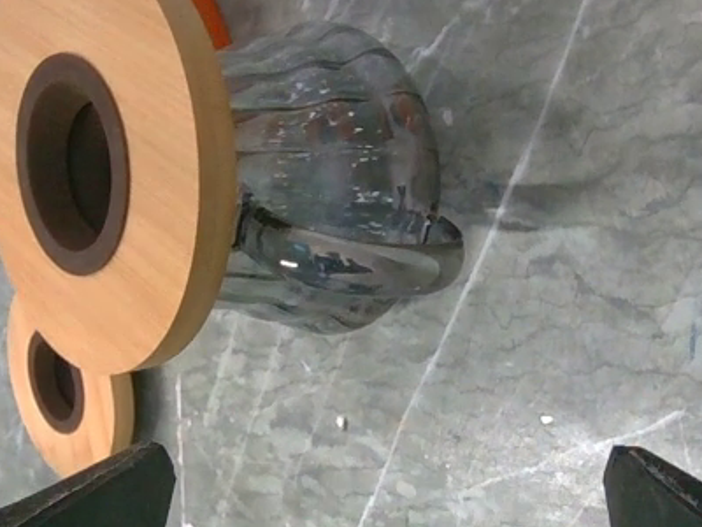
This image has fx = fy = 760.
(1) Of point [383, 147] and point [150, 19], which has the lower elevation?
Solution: point [383, 147]
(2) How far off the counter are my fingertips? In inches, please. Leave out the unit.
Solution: 4.4
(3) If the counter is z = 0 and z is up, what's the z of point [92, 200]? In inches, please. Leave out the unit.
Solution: 3.7
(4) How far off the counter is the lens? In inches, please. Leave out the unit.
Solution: 8.6
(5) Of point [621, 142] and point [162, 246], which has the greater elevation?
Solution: point [162, 246]
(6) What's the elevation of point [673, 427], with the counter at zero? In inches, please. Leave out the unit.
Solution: 0.0
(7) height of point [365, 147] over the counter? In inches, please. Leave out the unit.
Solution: 1.5
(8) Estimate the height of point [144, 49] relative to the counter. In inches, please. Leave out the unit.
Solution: 4.2
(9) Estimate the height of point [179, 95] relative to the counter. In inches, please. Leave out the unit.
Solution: 4.2
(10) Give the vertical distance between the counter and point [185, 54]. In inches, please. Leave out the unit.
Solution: 4.2
